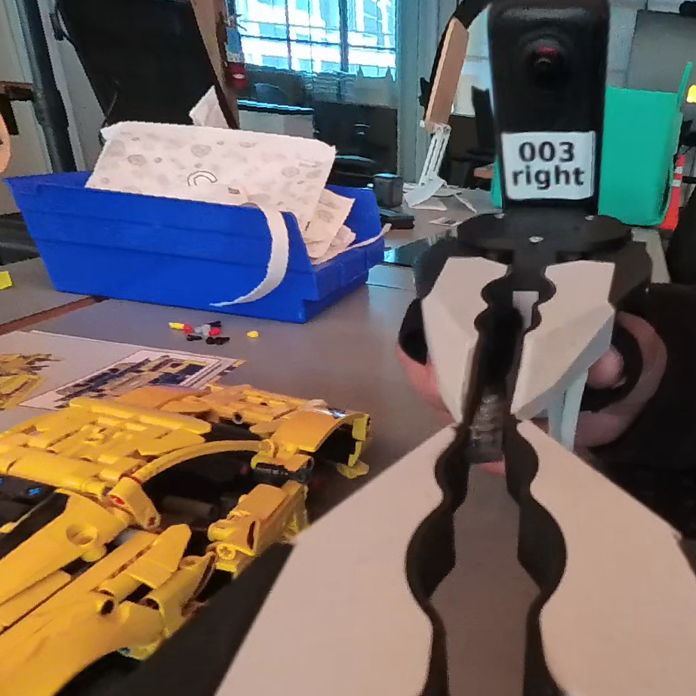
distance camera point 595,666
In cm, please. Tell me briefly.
The distance between the lens and point 595,666 is 6.3 cm.
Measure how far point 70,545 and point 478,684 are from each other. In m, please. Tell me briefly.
Going straight from point 70,545 to point 478,684 covers 0.150 m.
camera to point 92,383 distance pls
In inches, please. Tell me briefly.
In camera coordinates, point 92,383 has a depth of 19.5 in.
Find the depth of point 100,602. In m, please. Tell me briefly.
Measured from the camera, point 100,602 is 0.204 m away.
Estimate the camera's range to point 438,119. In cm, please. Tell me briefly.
The depth of point 438,119 is 165.5 cm.
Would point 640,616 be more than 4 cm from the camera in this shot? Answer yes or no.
Yes
